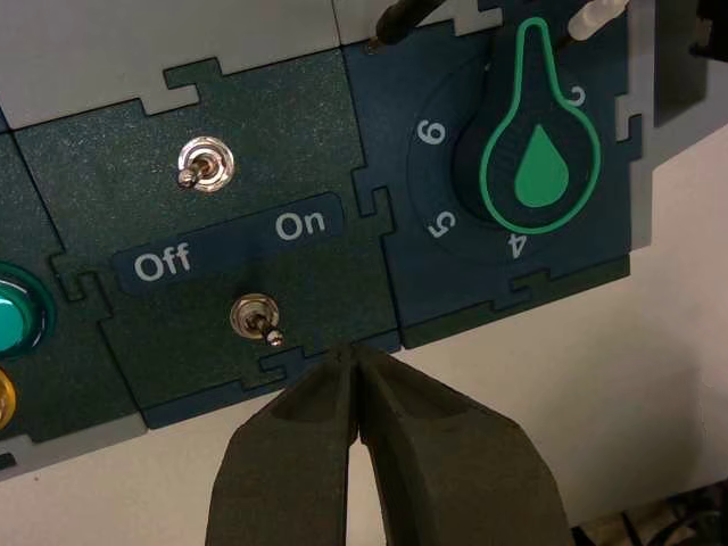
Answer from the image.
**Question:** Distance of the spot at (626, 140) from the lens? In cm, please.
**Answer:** 18.7 cm.

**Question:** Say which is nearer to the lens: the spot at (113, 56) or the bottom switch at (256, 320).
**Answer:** The spot at (113, 56).

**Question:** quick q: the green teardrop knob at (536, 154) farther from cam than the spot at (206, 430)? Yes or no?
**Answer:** No.

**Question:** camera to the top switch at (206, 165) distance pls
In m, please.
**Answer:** 0.148 m.

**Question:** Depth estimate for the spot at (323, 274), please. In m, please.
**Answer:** 0.171 m.

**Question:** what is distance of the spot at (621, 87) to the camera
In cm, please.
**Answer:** 18.0 cm.

